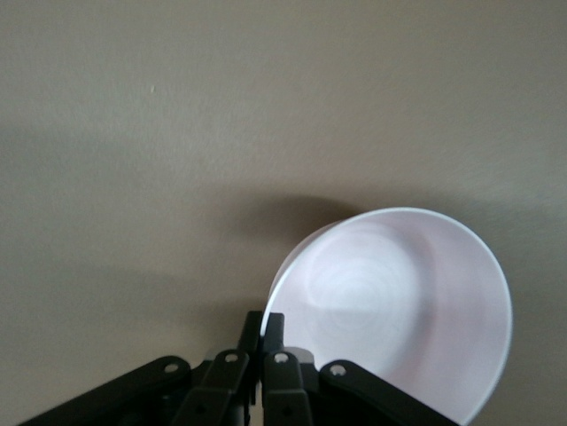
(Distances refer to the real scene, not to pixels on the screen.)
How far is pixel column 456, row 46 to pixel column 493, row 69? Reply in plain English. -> The estimated distance from pixel column 493, row 69 to pixel column 456, row 46 is 2.4 cm.
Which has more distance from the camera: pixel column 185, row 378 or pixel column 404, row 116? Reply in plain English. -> Of pixel column 404, row 116 and pixel column 185, row 378, the more distant from the viewpoint is pixel column 404, row 116.
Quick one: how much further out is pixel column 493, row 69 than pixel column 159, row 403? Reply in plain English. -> The range offset of pixel column 493, row 69 beyond pixel column 159, row 403 is 8.1 cm.
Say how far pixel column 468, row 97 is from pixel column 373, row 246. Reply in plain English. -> The 3D distance between pixel column 468, row 97 and pixel column 373, row 246 comes to 9.6 cm.
